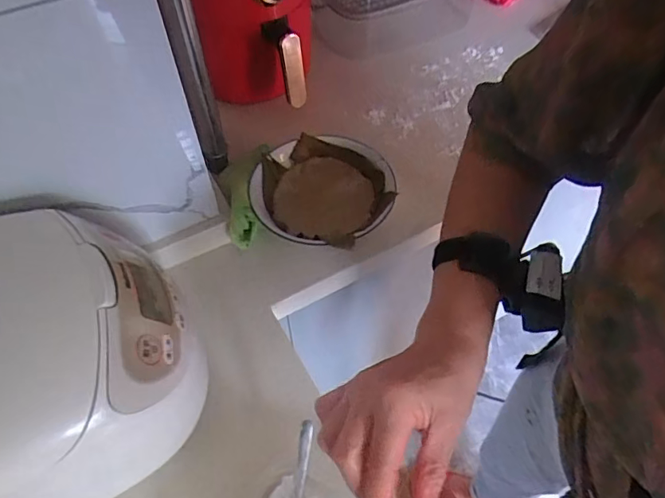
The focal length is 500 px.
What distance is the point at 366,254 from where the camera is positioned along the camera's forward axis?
0.66 meters

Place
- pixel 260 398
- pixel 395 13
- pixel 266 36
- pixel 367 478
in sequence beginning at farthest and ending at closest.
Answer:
pixel 395 13 > pixel 266 36 > pixel 260 398 > pixel 367 478

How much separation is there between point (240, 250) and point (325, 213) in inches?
5.01

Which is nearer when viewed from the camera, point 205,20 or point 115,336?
point 115,336

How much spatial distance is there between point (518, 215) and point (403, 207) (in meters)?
0.29

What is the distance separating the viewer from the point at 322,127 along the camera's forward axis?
904 mm

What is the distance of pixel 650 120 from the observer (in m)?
0.27

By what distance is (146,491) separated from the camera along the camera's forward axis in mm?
504

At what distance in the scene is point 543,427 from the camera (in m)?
0.61

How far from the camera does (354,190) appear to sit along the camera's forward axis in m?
0.71

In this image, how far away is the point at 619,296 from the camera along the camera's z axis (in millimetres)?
304

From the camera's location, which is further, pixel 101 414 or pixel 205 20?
pixel 205 20

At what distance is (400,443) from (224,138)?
56.7cm

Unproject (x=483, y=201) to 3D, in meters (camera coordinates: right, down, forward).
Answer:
(0.130, -0.041, 0.433)

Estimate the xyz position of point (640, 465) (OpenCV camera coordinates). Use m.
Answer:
(0.201, 0.141, 0.327)

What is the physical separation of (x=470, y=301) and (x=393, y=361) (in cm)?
7.6

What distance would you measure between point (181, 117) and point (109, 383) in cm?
34.1

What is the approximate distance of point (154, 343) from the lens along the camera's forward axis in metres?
0.42

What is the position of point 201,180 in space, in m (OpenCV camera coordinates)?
(-0.162, -0.084, 0.610)

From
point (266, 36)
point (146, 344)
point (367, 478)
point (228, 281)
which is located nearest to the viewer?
point (367, 478)

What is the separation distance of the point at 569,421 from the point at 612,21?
0.33 metres

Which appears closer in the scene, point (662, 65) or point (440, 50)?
point (662, 65)

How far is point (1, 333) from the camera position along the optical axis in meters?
0.37
